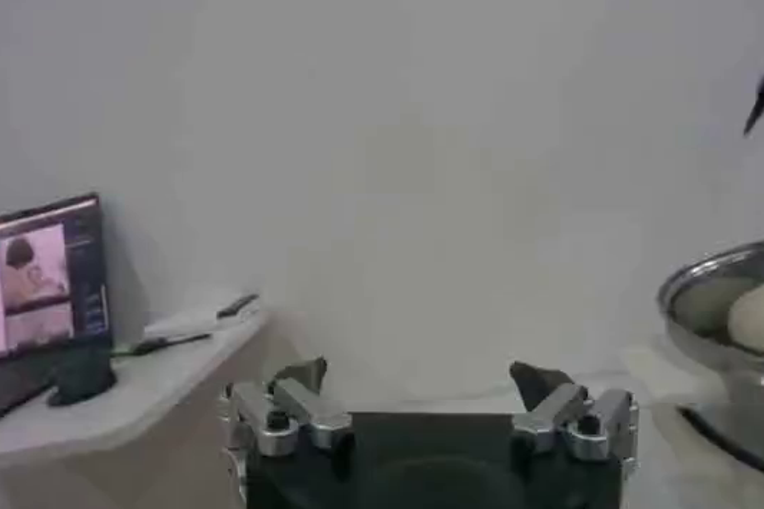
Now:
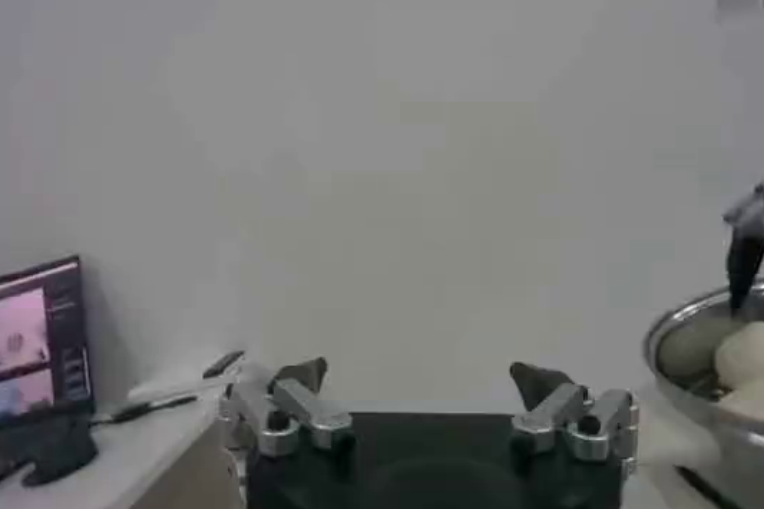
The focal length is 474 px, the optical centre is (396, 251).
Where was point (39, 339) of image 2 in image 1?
[59, 273]
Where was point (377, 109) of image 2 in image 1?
[399, 54]
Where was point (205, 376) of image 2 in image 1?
[220, 315]
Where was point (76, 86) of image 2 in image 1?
[94, 19]
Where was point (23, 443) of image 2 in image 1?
[46, 370]
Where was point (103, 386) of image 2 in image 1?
[122, 319]
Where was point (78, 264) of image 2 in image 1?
[96, 202]
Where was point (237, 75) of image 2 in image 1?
[257, 13]
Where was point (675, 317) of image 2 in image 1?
[693, 271]
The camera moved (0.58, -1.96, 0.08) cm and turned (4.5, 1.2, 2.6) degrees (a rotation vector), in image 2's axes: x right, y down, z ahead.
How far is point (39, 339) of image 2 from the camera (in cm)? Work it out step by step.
In image 1: (59, 273)
Lens distortion: small
Without the rotation = (59, 273) rotated by (-4.5, -1.2, -2.6) degrees = (43, 327)
Shift in y = 327 - 339 = -12 px
Pixels from centre = 327 - 251 = 76 px
Depth = (focal length * move down - pixels from centre * move ahead) / shift = (474 * (-1.96) - 76 * 0.08) / (-12) = (-929.04 - 6.08) / (-12) = -935.12 / (-12) = 77.9 cm
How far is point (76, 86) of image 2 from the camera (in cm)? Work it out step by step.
In image 1: (94, 19)
Lens distortion: small
Without the rotation = (94, 19) rotated by (-4.5, -1.2, -2.6) degrees = (81, 74)
Shift in y = 74 - 86 = -12 px
Pixels from centre = 74 - 251 = -177 px
Depth = (focal length * move down - pixels from centre * move ahead) / shift = (474 * (-1.96) - (-177) * 0.08) / (-12) = (-929.04 - (-14.16)) / (-12) = -914.88 / (-12) = 76.2 cm
